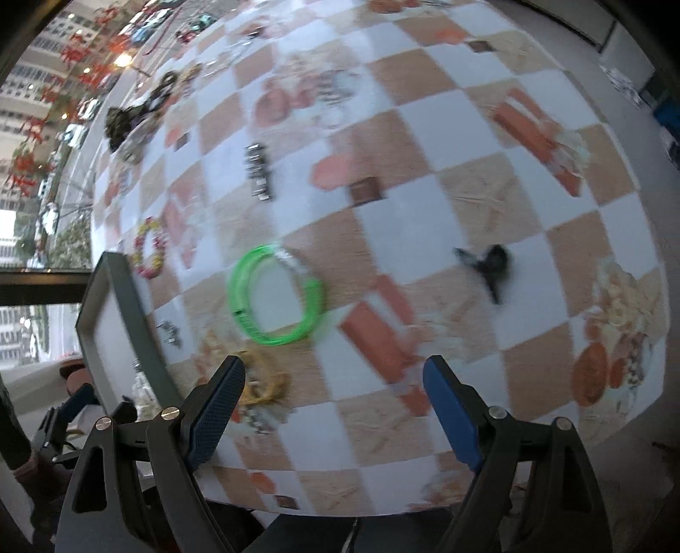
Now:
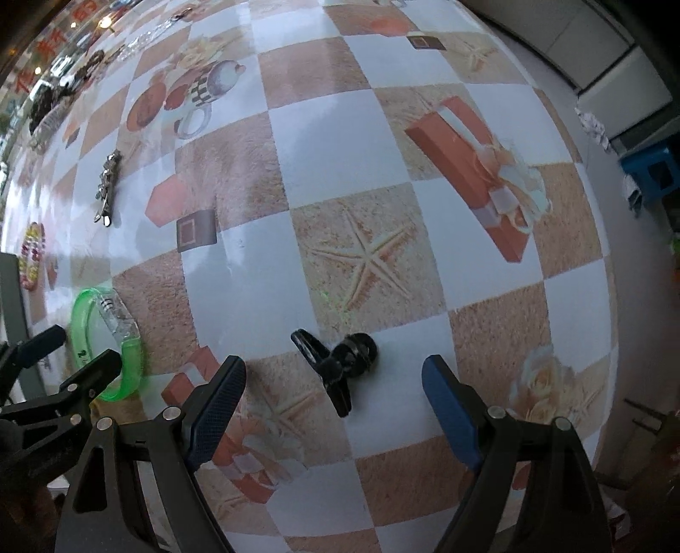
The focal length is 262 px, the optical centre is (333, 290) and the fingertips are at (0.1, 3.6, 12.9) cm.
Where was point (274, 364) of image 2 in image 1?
[440, 278]
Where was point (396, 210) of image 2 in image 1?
[499, 168]
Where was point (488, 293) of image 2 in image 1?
[565, 218]
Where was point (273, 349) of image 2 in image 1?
[438, 266]
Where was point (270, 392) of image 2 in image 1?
[439, 301]
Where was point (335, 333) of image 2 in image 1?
[479, 249]
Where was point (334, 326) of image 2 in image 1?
[478, 245]
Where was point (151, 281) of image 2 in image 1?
[329, 233]
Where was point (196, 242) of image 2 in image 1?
[369, 199]
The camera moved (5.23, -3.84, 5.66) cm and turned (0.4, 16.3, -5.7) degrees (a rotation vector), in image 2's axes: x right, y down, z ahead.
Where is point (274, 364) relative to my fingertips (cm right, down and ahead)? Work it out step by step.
In image 1: (440, 278)
Lens distortion: too large to triangulate
Estimated depth ≈ 12.2 cm
Right of the camera ≈ -2.9 cm
Down from the camera ≈ 3.6 cm
From the fingertips = (right, down, depth) - fingertips = (-2.9, 3.6, 12.2) - (0.1, 3.6, 12.9) = (-3.0, 0.0, -0.7) cm
Between the fingers? maybe
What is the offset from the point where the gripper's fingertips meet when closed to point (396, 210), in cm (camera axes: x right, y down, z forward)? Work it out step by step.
In image 1: (499, 168)
Lens distortion: too large to triangulate
Estimated depth ≈ 12.0 cm
Right of the camera ≈ 3.1 cm
Down from the camera ≈ -3.9 cm
From the fingertips = (right, down, depth) - fingertips = (3.1, -3.9, 12.0) - (0.1, 3.6, 12.9) = (3.0, -7.5, -0.9) cm
Between the fingers? no
